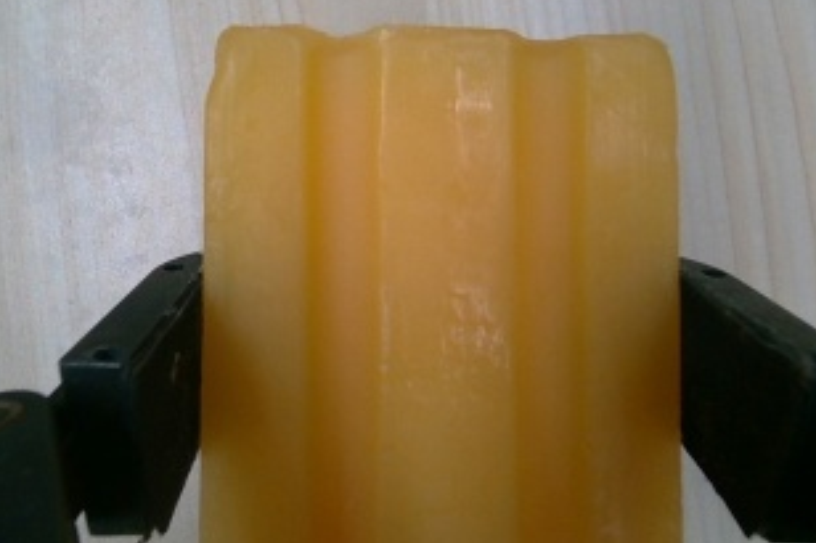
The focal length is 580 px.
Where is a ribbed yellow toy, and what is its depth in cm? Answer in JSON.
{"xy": [438, 252], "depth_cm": 7.3}
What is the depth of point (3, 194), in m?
0.168
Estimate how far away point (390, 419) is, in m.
0.075
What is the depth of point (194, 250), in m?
0.168
